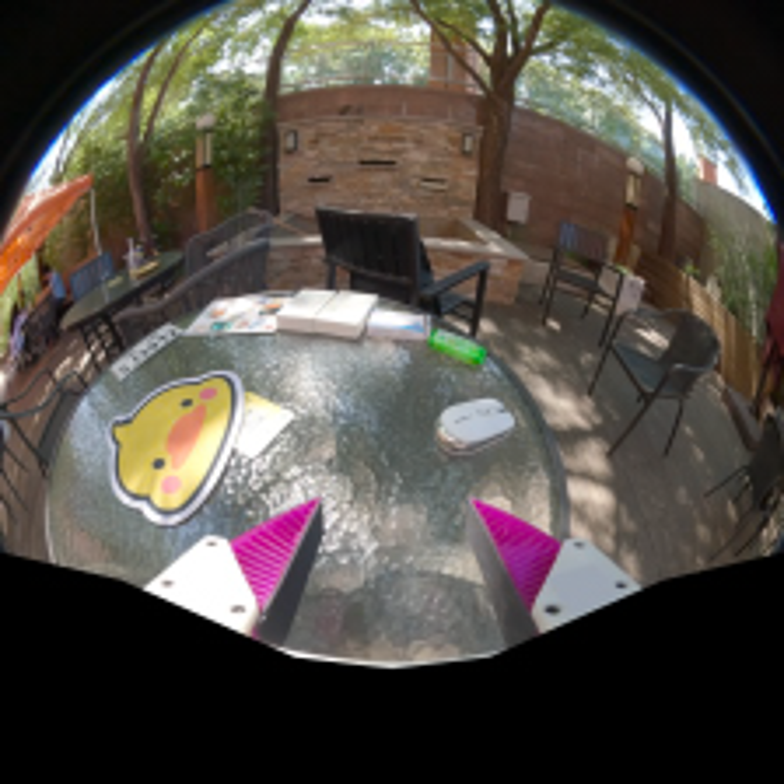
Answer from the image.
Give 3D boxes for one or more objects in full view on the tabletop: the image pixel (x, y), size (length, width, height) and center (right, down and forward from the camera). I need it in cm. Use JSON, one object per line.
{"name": "white computer mouse", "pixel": [467, 425], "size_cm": [9.4, 5.7, 2.1], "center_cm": [9.5, 4.1, 34.6]}

